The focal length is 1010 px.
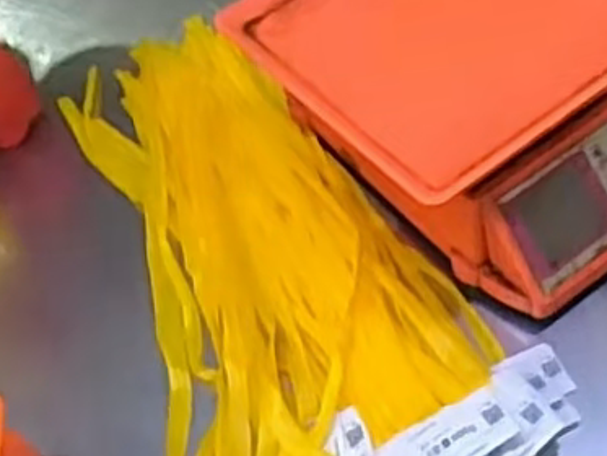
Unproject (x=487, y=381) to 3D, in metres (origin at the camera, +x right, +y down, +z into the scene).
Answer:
(0.116, 0.097, 0.625)

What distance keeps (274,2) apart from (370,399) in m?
0.290

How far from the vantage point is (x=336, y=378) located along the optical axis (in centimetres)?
64.2

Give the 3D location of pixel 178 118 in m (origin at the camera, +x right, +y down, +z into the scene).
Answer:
(-0.096, -0.086, 0.838)

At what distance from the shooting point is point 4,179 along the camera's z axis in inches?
34.62

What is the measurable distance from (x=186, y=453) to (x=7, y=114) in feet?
1.091

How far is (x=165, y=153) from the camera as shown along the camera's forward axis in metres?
0.822

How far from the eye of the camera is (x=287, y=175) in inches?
30.21

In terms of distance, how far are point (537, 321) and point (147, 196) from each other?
31.7 cm

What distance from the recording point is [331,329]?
67.0cm

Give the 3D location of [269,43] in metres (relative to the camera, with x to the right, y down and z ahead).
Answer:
(-0.021, -0.126, 0.716)

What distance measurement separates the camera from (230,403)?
658 millimetres

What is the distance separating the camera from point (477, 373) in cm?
63.6

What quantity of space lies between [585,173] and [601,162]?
0.58 inches

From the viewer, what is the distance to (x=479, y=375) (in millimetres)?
635

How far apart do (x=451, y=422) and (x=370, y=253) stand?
0.151 metres

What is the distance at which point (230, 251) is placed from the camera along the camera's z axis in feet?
2.431

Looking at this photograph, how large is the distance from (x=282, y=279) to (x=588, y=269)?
0.692 ft
